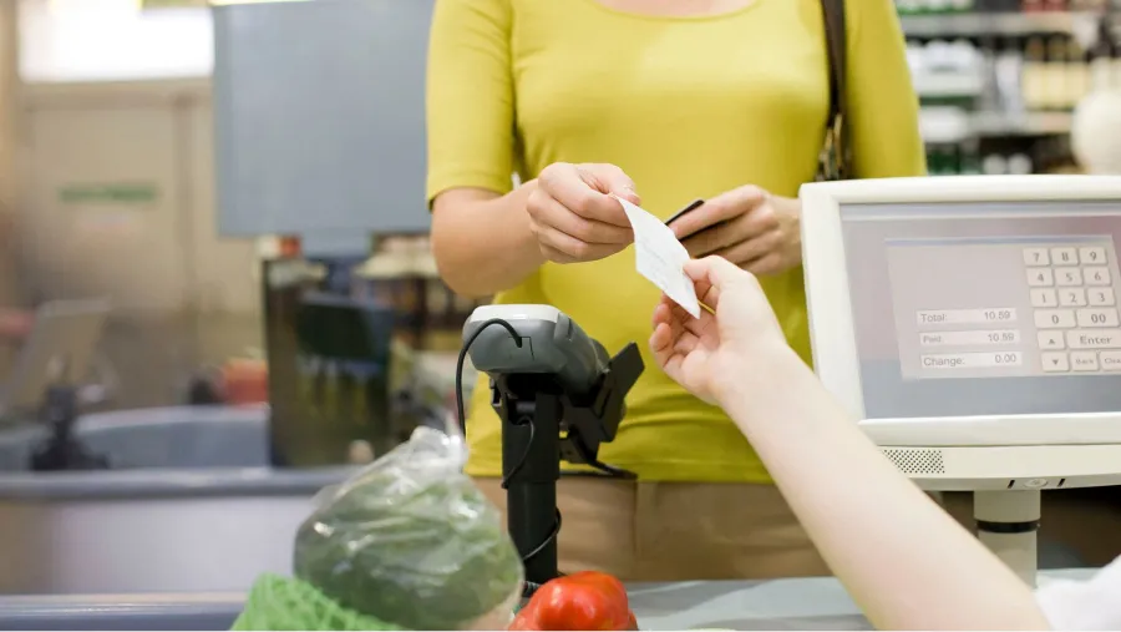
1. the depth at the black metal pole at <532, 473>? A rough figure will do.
139 centimeters
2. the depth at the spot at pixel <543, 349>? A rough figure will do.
134 centimeters
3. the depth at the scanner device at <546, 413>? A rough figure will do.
139 centimeters
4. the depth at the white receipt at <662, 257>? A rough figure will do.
126 centimeters
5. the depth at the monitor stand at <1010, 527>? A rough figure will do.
144 centimeters
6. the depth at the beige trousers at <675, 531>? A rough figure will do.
159 centimeters
